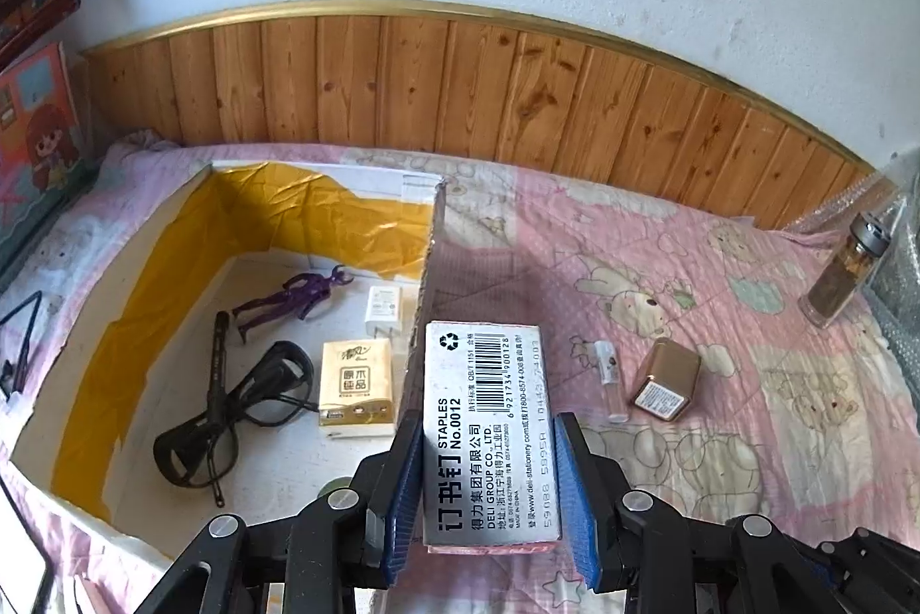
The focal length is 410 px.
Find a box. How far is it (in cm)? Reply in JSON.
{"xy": [491, 498], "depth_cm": 10.2}
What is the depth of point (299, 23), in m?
0.41
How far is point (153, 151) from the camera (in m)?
0.48
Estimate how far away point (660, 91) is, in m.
0.48
